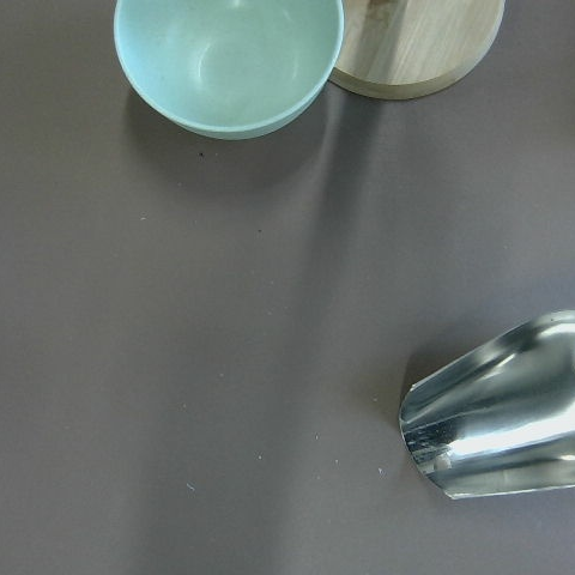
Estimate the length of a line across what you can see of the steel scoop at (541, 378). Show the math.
Real size ≈ 10.0 cm
Edge pixels: (534, 320), (555, 488)
Apparent size = √((555 - 534)² + (488 - 320)²) = 169 px
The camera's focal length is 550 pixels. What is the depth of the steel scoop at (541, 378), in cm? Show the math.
Distance = focal length · real size / apparent size = 550 · 10.0 / 169 = 32.5 cm
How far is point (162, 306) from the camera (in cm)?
36.2
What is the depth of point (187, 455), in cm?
35.0
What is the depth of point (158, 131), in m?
0.377
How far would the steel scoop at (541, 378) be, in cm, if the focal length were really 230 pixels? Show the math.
Distance = focal length · real size / apparent size = 230 · 10.0 / 169 = 13.6 cm
